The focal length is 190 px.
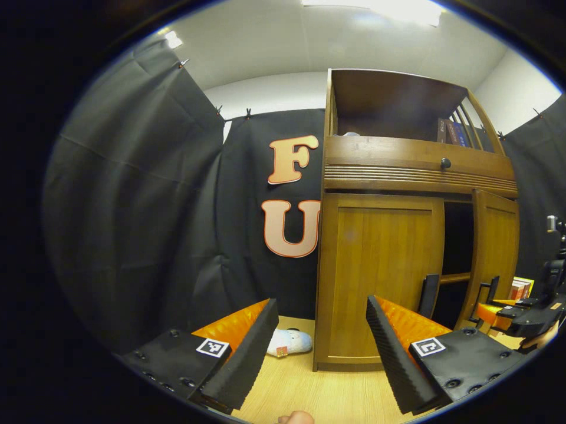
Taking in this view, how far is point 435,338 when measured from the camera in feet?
0.17

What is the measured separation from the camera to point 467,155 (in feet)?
0.89

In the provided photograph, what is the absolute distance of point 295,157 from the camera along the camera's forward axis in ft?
3.09

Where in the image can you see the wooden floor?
(306, 394)

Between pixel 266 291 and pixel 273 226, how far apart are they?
391 mm

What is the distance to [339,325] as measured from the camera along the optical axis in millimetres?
333

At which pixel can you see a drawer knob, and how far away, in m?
[445,163], 0.280 m

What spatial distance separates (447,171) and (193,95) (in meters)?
1.14

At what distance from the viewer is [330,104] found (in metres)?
0.48

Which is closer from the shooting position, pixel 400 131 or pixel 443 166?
pixel 443 166

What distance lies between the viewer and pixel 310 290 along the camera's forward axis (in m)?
0.82

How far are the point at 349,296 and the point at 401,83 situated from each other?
2.865ft

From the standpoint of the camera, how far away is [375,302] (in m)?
0.12

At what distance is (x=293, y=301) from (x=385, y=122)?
1128mm

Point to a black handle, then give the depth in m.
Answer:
(428, 294), 0.262 m

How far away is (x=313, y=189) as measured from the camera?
0.87 m

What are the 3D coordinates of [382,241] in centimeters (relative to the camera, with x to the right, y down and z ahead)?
(19.6, 6.7, 33.4)

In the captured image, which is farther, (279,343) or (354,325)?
(279,343)

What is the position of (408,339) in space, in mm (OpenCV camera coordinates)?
(62, 79, 61)

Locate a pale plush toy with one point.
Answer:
(290, 343)

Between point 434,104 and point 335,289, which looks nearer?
point 335,289

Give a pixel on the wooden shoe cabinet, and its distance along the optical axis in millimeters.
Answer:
(354,176), 363 millimeters
